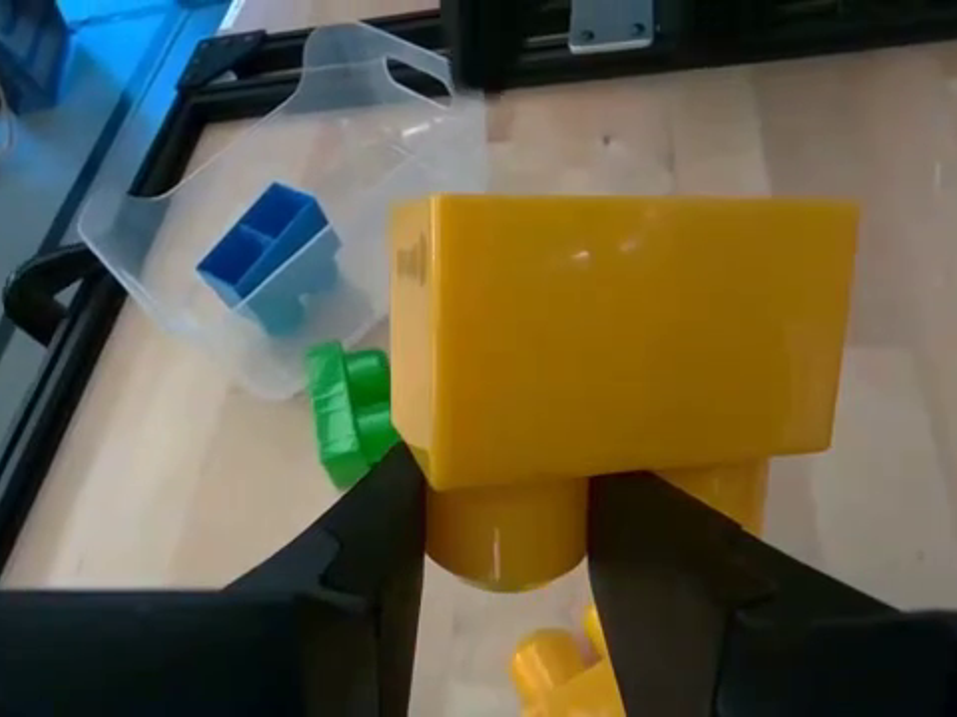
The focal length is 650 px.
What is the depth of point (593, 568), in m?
0.093
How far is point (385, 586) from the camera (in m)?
0.065
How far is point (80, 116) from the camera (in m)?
2.207
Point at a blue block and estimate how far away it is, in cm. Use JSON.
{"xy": [282, 222], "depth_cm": 33.7}
